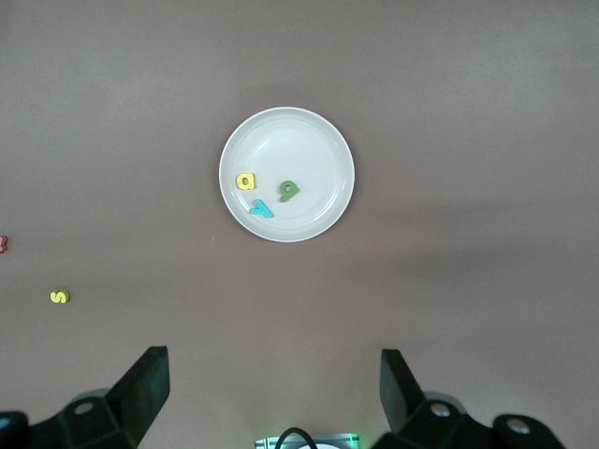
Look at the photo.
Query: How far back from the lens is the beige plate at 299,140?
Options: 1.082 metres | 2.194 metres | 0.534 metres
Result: 0.534 metres
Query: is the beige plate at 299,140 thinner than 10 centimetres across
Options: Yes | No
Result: No
